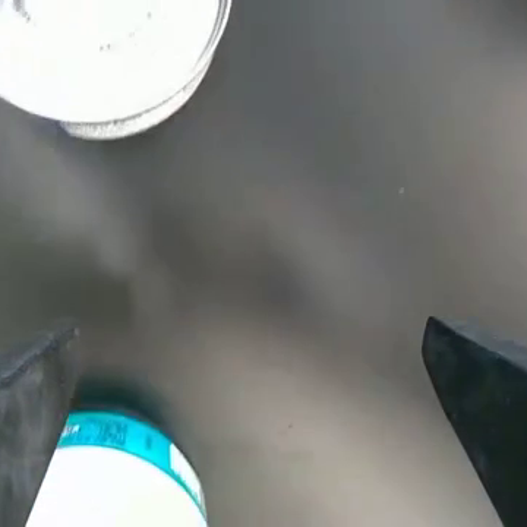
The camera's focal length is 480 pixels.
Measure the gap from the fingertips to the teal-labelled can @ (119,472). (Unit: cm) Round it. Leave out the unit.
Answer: 7
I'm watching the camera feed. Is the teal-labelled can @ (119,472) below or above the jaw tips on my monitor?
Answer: below
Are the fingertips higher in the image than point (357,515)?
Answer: yes
